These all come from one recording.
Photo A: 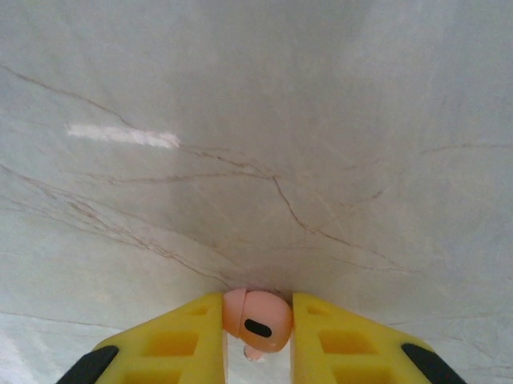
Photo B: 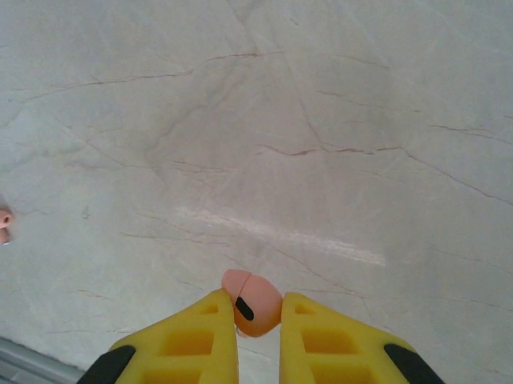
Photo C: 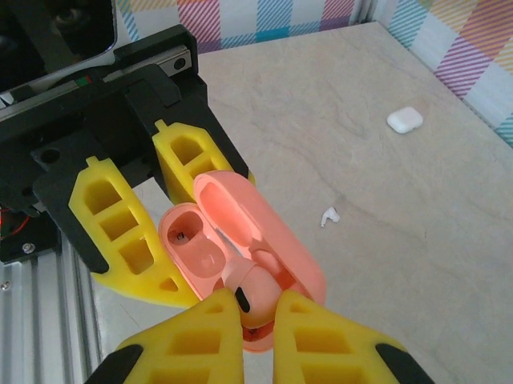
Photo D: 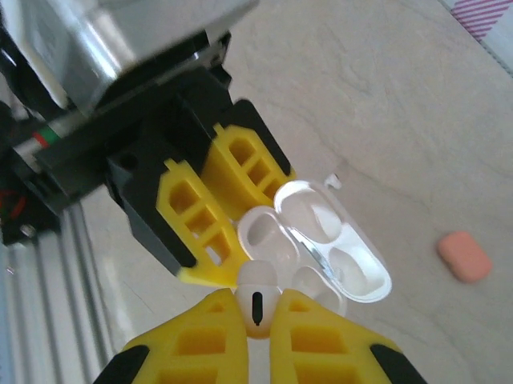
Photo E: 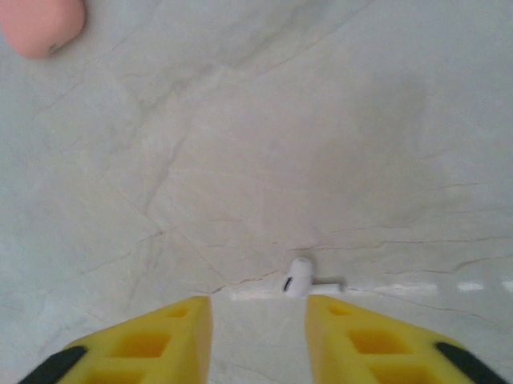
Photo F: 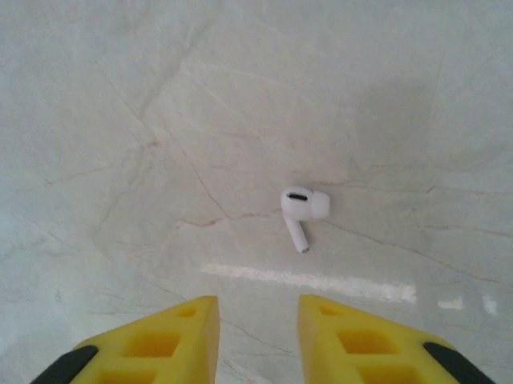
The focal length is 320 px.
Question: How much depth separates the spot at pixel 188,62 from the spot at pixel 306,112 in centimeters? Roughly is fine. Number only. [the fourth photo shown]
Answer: 37

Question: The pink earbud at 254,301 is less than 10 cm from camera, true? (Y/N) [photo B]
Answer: Y

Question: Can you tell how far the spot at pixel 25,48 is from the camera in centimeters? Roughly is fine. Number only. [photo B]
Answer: 19

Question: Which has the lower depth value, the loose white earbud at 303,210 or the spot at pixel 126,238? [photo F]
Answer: loose white earbud at 303,210

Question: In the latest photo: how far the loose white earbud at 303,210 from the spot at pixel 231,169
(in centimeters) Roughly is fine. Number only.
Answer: 4

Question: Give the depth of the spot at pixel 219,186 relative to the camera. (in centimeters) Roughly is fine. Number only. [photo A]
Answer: 7

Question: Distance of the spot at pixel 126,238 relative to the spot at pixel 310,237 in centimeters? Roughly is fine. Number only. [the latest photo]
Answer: 12

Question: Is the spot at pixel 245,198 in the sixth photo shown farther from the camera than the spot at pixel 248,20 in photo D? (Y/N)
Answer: N

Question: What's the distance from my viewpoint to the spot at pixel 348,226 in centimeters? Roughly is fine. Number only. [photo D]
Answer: 12

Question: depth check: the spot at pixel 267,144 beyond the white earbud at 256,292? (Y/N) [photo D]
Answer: Y

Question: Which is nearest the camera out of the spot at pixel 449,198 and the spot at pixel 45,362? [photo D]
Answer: spot at pixel 45,362

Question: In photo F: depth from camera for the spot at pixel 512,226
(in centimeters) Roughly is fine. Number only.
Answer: 12

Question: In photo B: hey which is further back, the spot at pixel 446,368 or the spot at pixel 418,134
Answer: spot at pixel 446,368

